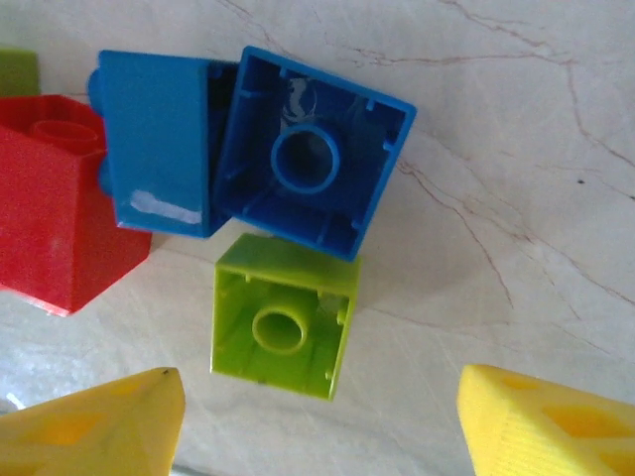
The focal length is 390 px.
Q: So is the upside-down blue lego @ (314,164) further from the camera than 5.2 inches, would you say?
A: no
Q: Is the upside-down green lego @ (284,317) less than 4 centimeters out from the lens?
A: no
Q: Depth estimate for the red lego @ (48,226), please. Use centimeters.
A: 7.8 centimeters
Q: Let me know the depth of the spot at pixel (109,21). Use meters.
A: 0.091 meters
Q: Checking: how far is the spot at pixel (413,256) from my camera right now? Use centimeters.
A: 10.0 centimeters
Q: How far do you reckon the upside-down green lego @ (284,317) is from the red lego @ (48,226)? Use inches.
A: 2.1 inches
